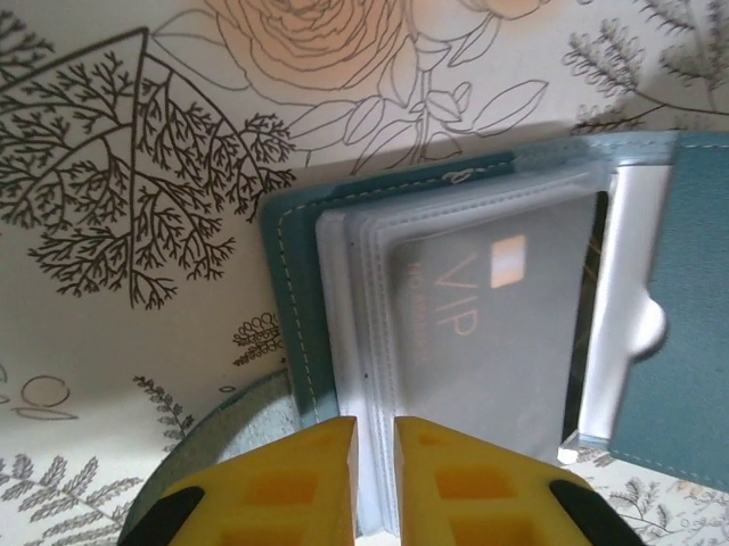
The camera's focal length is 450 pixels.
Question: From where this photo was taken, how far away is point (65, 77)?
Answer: 6.7 centimetres

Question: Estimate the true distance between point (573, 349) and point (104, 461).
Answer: 11.9 centimetres

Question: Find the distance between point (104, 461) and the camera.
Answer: 9.4 centimetres

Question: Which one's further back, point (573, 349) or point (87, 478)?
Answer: point (573, 349)

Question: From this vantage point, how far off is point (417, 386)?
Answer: 10.1 centimetres

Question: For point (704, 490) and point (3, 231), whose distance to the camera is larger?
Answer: point (704, 490)

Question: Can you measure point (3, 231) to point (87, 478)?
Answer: 5.5 centimetres

